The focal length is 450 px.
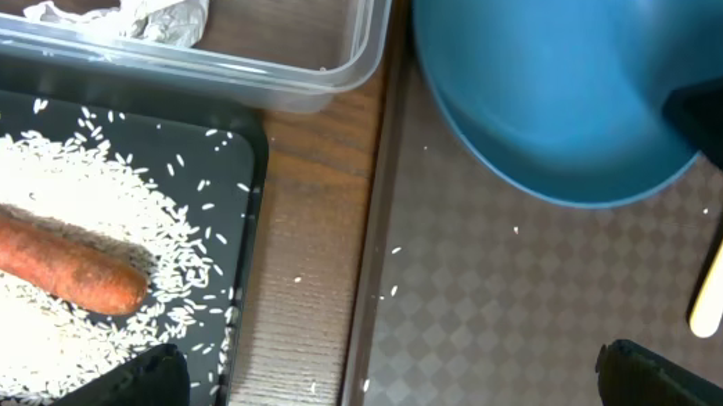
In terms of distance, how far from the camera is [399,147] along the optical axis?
271 mm

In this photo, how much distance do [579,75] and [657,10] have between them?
2.50 inches

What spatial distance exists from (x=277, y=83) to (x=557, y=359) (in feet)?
0.796

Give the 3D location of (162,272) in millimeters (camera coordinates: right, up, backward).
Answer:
(-107, -38, -250)

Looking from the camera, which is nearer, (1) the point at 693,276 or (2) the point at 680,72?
(2) the point at 680,72

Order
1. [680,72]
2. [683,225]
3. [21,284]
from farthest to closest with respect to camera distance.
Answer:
[683,225] > [680,72] > [21,284]

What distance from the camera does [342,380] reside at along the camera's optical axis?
0.265 metres

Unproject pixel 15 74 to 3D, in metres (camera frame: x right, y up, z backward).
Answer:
(-0.172, 0.064, -0.235)

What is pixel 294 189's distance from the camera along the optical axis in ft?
0.865

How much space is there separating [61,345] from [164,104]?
137mm

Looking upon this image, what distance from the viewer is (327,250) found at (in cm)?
26.6

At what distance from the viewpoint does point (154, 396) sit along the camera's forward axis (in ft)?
0.281

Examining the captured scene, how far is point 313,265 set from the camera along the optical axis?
26.4 centimetres

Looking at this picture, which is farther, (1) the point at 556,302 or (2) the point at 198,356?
(1) the point at 556,302

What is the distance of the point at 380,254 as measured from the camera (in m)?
0.268

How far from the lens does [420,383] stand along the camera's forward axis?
0.885 ft

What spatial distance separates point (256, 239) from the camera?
0.260 meters

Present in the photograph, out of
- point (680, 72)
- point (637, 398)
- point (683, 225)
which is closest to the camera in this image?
point (637, 398)

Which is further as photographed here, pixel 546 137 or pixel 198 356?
pixel 546 137

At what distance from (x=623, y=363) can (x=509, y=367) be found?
211 millimetres

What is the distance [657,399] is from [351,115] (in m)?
0.221

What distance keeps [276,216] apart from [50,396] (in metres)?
0.148

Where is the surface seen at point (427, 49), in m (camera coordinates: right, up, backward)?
(0.038, 0.088, -0.257)
